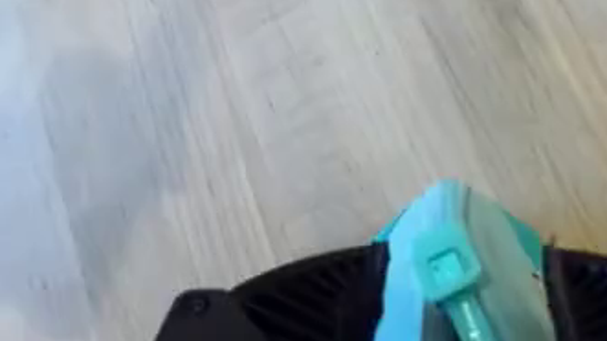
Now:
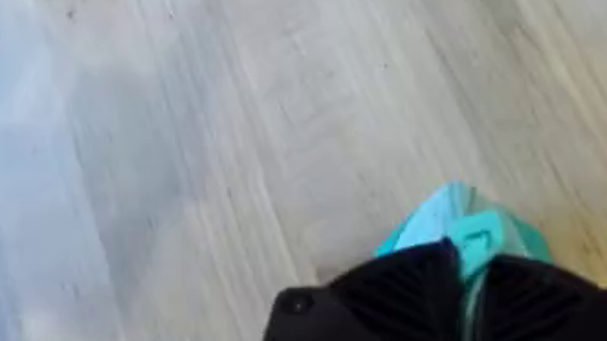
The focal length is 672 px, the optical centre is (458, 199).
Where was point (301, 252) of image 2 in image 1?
[283, 247]
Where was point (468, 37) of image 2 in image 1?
[465, 25]
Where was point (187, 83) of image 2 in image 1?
[168, 68]
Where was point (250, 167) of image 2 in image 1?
[232, 158]
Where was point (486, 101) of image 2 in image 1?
[483, 93]
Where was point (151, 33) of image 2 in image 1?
[130, 15]
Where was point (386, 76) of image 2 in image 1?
[377, 64]
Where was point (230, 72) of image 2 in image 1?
[212, 57]
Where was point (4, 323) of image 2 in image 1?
out of view
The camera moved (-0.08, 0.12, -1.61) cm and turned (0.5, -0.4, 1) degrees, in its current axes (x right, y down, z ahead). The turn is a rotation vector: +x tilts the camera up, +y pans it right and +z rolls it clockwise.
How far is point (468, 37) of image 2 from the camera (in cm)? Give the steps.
In image 1: (465, 25)
Lens distortion: small
With the camera's turn undone = (465, 25) rotated by (-0.5, 0.4, -1) degrees = (467, 31)
Disparity in y = 31 - 37 = -6 px, too small to triangulate
Estimated depth ≈ 32.7 cm
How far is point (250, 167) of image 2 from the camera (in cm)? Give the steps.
In image 1: (232, 158)
Lens distortion: small
With the camera's turn undone = (232, 158) rotated by (-0.5, 0.4, -1) degrees = (237, 168)
Disparity in x = 237 - 250 = -13 px
Pixels from centre = 237 - 458 = -221 px
Depth = (focal length * move right - pixels from centre * move ahead) / disparity = (672 * (-0.08) - (-221) * (-1.61)) / (-13) = (-53.76 - 355.81) / (-13) = -409.57 / (-13) = 31.5 cm
